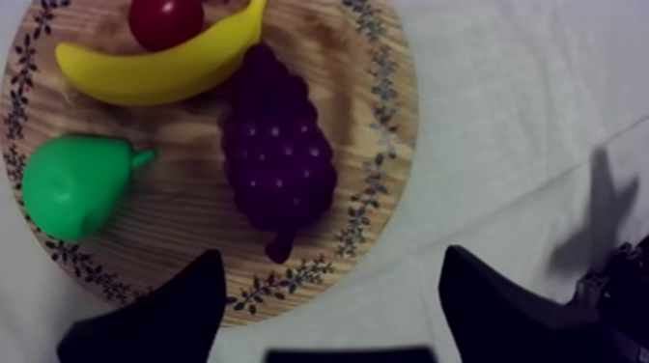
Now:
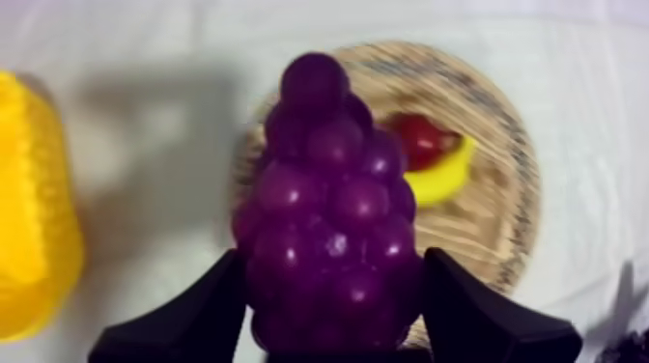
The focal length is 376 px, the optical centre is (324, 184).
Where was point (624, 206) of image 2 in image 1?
[575, 66]
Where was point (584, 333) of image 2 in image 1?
[551, 252]
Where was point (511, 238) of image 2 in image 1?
[374, 124]
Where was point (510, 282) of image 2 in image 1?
[387, 191]
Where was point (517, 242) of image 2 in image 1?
[386, 129]
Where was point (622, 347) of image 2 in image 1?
[611, 264]
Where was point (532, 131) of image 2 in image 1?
out of view
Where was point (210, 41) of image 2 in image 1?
out of view
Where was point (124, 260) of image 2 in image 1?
out of view
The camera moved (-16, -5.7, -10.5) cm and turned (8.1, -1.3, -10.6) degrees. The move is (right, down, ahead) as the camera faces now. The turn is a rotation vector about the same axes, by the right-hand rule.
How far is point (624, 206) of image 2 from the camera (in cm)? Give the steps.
Same point in image 1: (575, 66)
Lens distortion: too large to triangulate
Estimated depth ~ 40.6 cm
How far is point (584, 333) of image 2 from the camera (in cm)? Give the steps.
Same point in image 1: (551, 252)
Lens distortion: too large to triangulate
Estimated depth ~ 41.6 cm
